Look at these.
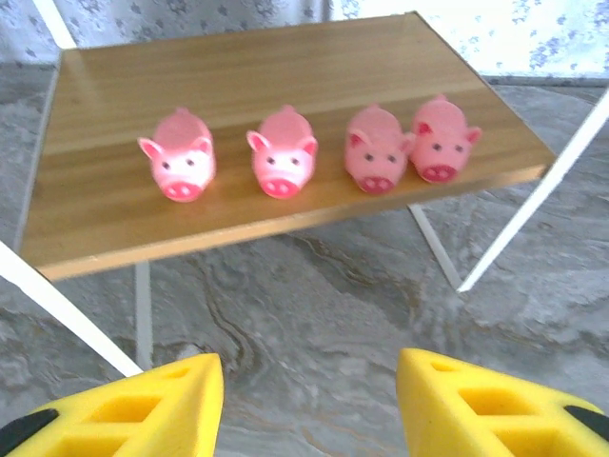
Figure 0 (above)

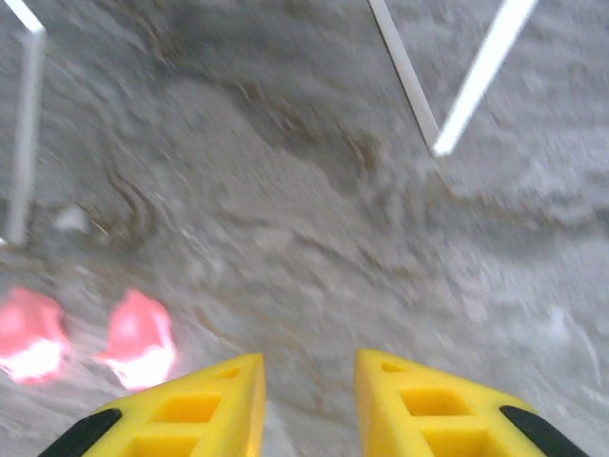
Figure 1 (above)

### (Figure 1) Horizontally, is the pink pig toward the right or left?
Left.

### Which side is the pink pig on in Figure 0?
Right.

